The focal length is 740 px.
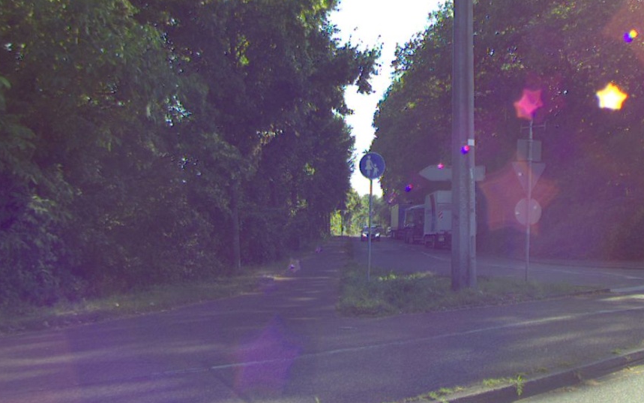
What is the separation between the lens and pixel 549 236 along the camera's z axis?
33.2 m

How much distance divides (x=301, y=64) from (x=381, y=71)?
2893mm

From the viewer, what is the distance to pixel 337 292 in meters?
15.1

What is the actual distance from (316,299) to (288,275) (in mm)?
5811

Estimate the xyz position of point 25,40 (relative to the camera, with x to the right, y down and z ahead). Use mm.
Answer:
(-4320, -2249, 11031)

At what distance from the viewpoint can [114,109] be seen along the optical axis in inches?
562

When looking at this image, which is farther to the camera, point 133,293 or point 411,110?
point 411,110

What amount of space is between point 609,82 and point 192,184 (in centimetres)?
2691

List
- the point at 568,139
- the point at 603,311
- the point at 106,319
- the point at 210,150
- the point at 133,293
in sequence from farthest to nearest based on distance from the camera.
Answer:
the point at 568,139 → the point at 210,150 → the point at 133,293 → the point at 603,311 → the point at 106,319

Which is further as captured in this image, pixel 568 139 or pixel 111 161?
pixel 568 139

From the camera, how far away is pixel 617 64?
29.6 metres

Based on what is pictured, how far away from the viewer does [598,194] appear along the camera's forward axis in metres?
33.2

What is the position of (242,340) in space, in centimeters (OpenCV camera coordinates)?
(-90, 152, 842)

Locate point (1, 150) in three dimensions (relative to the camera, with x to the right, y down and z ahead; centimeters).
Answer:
(-503, -77, 1183)

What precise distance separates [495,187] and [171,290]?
98.3 feet

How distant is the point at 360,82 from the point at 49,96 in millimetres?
10308

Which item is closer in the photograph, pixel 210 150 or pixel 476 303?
pixel 476 303

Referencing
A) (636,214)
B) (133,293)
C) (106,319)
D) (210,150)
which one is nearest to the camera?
(106,319)

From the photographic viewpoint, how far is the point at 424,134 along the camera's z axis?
51.0 metres

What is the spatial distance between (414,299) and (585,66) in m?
23.7

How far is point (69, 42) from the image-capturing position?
1083 cm

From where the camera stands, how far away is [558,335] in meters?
8.74

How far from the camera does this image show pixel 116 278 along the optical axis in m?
15.6
